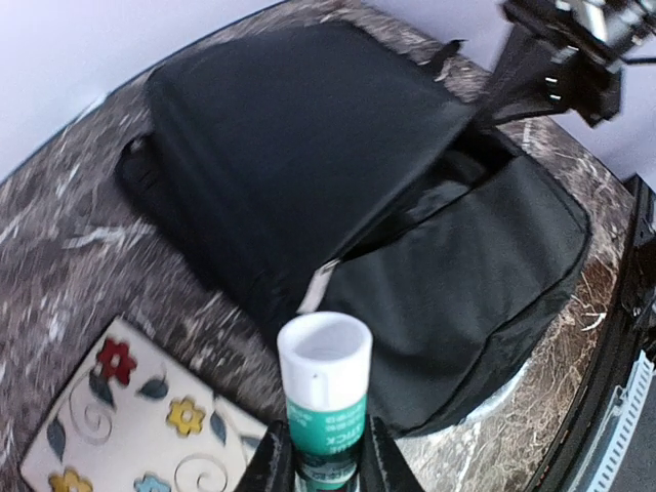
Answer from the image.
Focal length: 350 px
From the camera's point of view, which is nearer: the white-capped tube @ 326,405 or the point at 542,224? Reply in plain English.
The white-capped tube @ 326,405 and the point at 542,224 differ in depth, and the closer of them is the white-capped tube @ 326,405.

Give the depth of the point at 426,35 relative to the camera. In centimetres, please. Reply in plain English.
The z-distance from the camera to the point at 426,35 is 54 centimetres.

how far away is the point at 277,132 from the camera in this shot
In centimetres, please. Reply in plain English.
Looking through the camera, the point at 277,132 is about 25 centimetres away.

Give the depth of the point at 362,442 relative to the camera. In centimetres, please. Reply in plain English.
The point at 362,442 lies at roughly 8 centimetres from the camera.

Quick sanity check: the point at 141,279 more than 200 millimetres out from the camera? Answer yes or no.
yes

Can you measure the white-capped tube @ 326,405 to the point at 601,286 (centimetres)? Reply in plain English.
The white-capped tube @ 326,405 and the point at 601,286 sit about 47 centimetres from each other.

